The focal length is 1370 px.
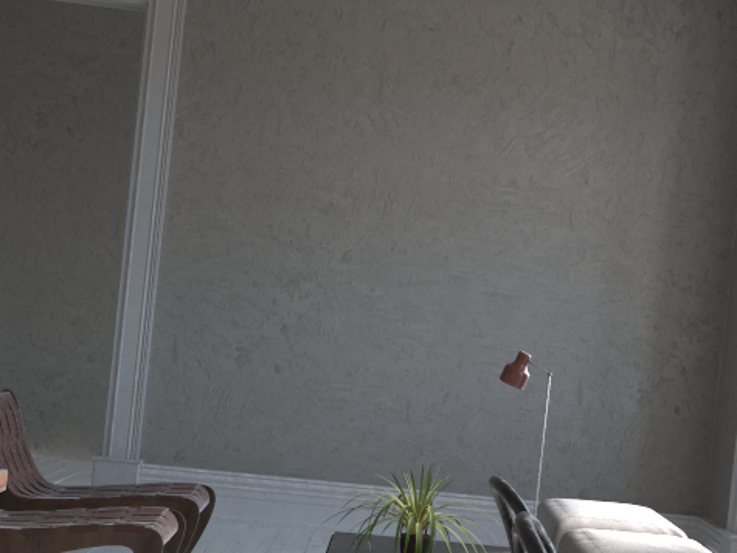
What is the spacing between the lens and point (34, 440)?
1002 centimetres

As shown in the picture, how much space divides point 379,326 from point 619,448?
1.51 meters

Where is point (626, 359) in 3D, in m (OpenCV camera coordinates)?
(1.44, 0.46, 7.59)

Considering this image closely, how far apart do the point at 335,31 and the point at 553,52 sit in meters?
1.20

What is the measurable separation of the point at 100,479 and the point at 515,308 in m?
2.43

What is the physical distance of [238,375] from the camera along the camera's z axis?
7647mm

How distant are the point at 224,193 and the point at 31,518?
2.81m

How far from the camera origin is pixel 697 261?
24.9 feet

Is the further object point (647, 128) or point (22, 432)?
point (647, 128)

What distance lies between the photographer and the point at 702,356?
7583mm

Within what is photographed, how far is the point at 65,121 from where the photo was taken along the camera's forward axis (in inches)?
397

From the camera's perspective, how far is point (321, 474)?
761 centimetres

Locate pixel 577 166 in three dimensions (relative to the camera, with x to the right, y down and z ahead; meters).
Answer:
(1.17, -0.61, 7.64)

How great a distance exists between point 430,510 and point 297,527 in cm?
275

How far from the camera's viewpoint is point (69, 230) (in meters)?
10.1

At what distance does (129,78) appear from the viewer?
33.1 ft

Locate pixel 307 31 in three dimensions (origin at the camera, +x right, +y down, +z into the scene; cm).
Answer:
(-32, -133, 771)

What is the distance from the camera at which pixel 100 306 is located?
10042 millimetres

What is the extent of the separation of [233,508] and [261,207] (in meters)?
1.65
